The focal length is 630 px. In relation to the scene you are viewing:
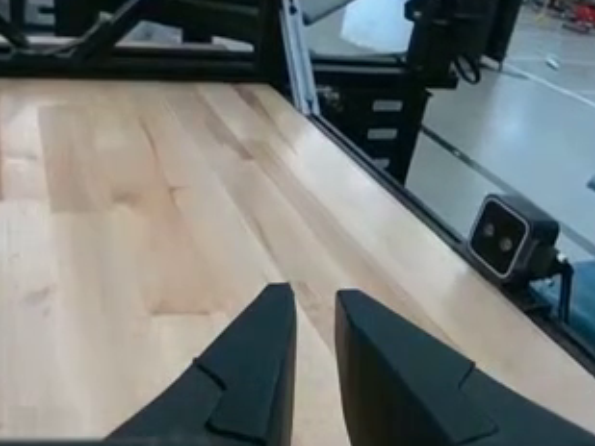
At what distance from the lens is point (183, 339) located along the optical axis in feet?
1.070

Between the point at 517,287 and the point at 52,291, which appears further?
the point at 517,287

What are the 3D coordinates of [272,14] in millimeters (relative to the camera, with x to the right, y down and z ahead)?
(-30, -242, 713)

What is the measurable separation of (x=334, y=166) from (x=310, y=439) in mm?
323

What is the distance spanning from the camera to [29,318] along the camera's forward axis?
0.318 meters

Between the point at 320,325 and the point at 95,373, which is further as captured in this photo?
the point at 320,325

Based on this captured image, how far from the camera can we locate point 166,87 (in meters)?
0.685

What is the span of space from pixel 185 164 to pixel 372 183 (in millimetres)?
162

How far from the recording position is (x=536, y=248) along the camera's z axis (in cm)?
40.1

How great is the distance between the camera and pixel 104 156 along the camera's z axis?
50.5cm

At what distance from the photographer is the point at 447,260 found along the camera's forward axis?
1.489 feet

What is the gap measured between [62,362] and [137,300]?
0.205 ft

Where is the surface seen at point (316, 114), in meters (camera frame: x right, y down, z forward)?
(0.020, -0.118, 0.674)

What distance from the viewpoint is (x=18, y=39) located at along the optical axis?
0.657m

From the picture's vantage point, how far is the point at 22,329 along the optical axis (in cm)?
30.8

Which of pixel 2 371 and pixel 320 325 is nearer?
pixel 2 371

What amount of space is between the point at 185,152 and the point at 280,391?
484mm

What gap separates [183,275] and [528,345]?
209 millimetres

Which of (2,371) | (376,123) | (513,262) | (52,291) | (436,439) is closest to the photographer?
(436,439)

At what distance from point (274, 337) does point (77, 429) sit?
212 millimetres

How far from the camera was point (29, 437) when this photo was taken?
0.833 ft

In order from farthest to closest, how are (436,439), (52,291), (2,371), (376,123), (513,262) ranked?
1. (376,123)
2. (513,262)
3. (52,291)
4. (2,371)
5. (436,439)

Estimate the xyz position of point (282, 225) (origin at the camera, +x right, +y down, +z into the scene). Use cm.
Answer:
(-1.2, 0.2, 45.4)
